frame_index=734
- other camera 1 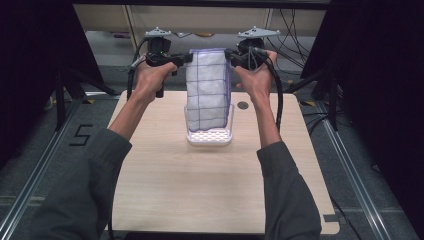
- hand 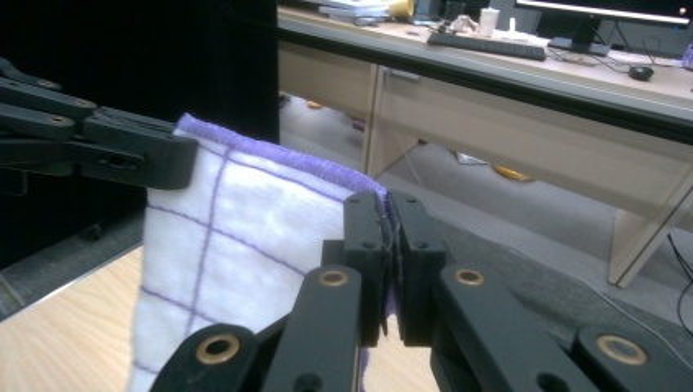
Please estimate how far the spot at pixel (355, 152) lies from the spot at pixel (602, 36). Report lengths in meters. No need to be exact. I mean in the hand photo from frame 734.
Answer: 1.3 m
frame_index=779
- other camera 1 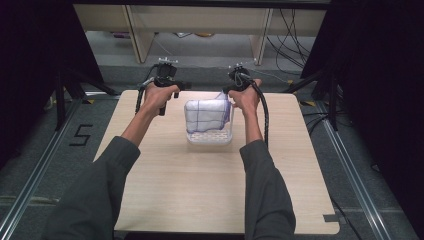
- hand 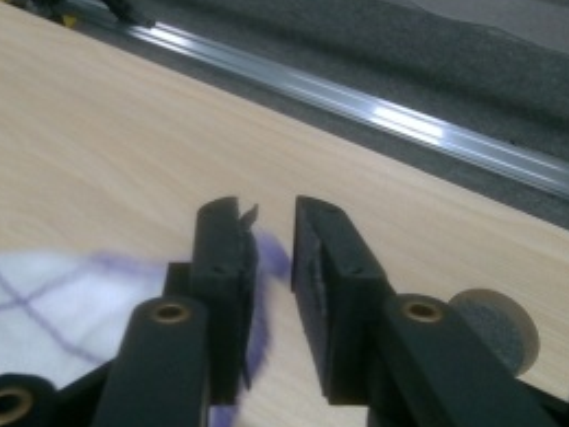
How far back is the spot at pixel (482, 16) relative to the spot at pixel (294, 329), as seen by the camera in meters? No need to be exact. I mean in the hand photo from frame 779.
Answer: 1.1 m
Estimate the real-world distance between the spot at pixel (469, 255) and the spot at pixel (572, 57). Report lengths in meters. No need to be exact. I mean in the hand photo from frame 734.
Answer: 0.8 m
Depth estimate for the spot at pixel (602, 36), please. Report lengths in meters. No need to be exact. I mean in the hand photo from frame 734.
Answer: 1.6 m
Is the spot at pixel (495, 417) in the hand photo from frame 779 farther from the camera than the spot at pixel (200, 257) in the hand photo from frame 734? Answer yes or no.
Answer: No
